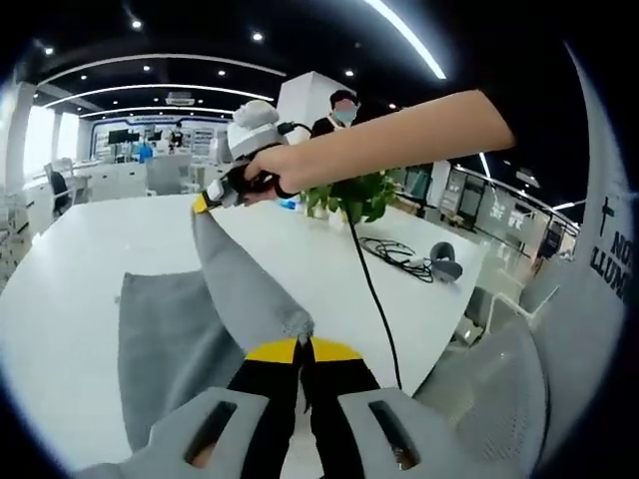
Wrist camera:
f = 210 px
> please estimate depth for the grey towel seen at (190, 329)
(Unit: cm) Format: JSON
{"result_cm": 26.2}
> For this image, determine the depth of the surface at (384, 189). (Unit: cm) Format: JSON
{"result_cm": 76.3}
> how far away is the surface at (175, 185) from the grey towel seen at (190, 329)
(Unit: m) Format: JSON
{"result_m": 2.377}
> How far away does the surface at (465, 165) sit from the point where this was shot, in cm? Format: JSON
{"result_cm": 461.1}
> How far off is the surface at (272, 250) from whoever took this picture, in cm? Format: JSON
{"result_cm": 56.9}
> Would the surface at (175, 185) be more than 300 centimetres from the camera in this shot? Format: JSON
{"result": false}
